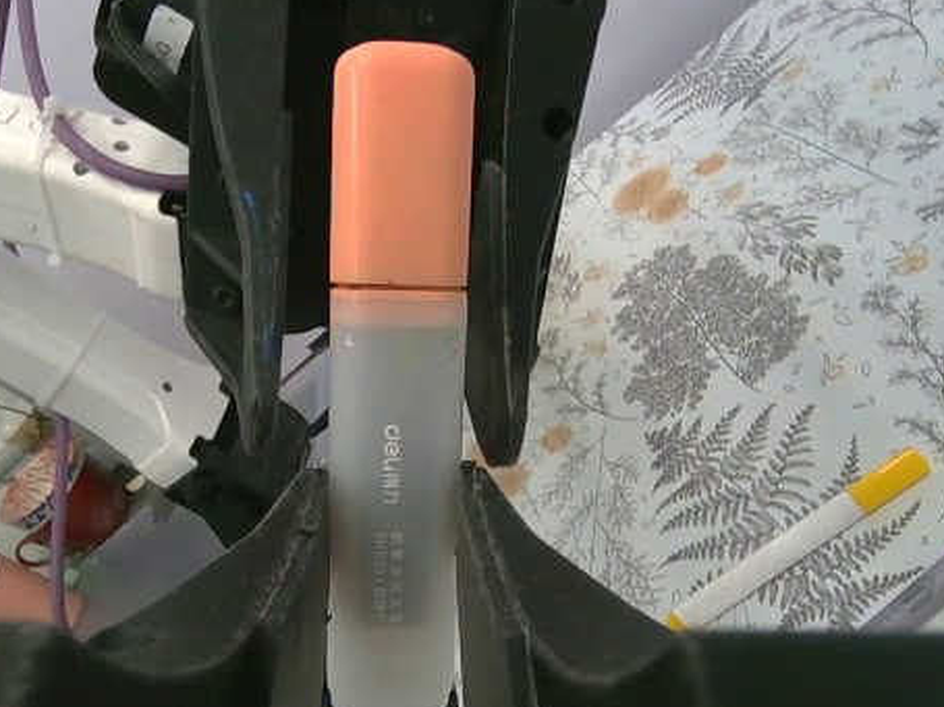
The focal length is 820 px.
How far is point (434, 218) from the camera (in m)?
0.133
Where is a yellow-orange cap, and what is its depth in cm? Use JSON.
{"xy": [882, 486], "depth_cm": 32.0}
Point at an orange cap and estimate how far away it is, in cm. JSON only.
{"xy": [401, 125], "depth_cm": 12.9}
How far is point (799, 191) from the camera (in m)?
0.468
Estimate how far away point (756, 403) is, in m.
0.399
